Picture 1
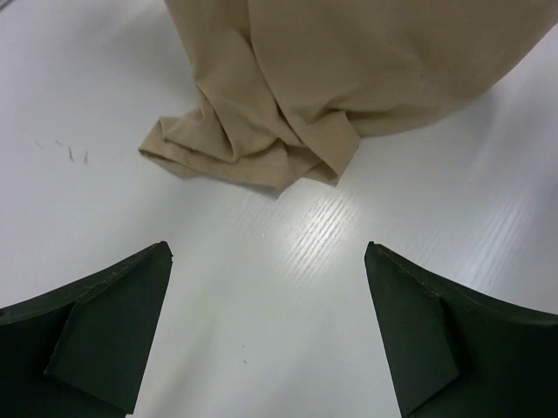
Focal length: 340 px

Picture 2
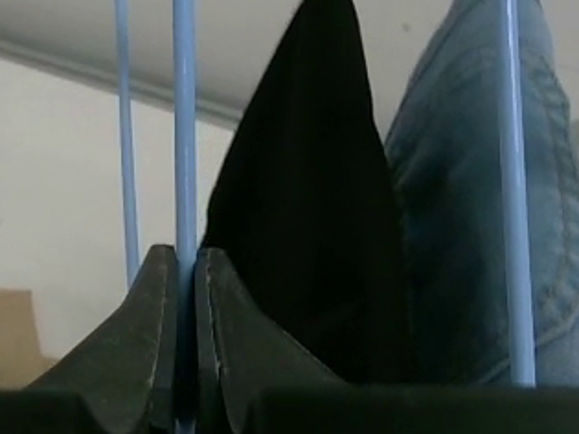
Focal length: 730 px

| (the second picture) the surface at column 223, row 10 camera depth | 70.3 cm. |
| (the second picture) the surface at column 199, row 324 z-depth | 10.3 cm. |
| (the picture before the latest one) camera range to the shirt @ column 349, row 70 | 33.2 cm. |
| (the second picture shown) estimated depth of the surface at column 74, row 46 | 80.1 cm. |
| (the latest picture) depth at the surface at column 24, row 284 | 62.5 cm. |
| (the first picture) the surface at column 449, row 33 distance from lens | 28.9 cm. |
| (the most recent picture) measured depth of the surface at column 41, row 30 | 79.7 cm. |
